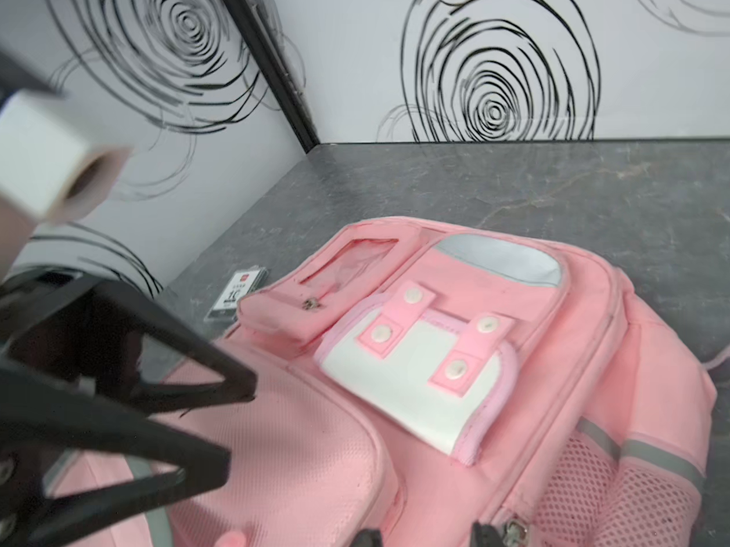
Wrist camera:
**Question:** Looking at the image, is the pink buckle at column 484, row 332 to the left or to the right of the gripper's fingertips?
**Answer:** right

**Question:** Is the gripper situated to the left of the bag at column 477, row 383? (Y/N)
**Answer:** Y

